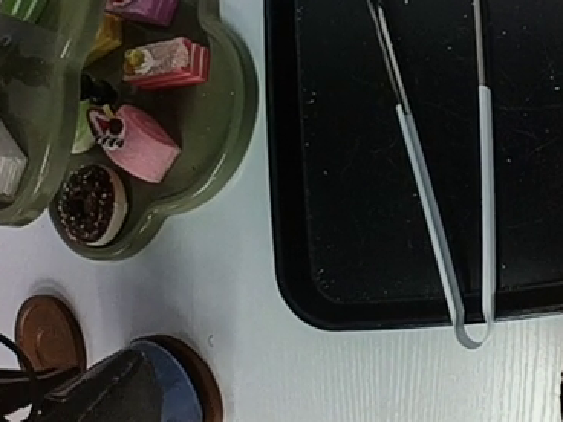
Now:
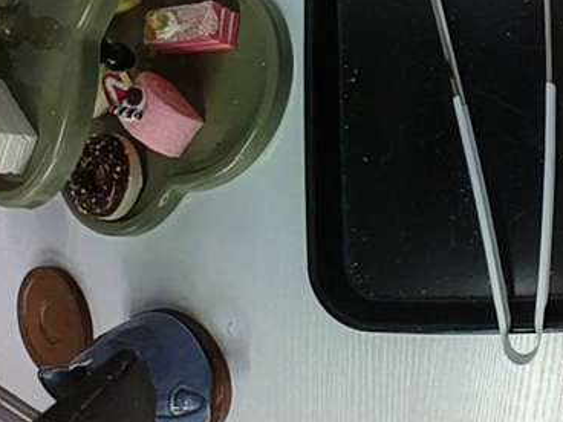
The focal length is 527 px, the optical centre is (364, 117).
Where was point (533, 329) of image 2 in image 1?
[482, 318]
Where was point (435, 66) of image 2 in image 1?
[384, 82]
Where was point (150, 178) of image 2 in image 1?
[134, 204]
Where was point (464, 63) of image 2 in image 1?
[410, 77]
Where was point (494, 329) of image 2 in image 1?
[448, 321]
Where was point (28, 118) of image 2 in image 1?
[19, 145]
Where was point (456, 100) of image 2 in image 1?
[399, 109]
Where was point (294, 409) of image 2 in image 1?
[273, 414]
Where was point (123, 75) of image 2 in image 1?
[105, 108]
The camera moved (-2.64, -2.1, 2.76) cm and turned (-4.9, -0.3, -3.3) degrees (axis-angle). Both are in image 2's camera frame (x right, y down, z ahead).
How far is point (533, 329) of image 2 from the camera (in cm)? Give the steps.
In image 1: (482, 318)
Lens distortion: too large to triangulate
Depth by eye ~ 26.2 cm
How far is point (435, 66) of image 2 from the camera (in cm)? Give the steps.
In image 1: (384, 82)
Lens distortion: small
Without the rotation = (384, 82) rotated by (4.9, 0.3, 3.3) degrees = (390, 38)
Shift in x = 390 - 435 = -45 px
Pixels from centre = 390 - 364 = 26 px
Depth = (focal length * move right - pixels from centre * move ahead) / shift = (527 * (-2.64) - 26 * 2.76) / (-45) = (-1391.28 - 71.76) / (-45) = -1463.04 / (-45) = 32.5 cm
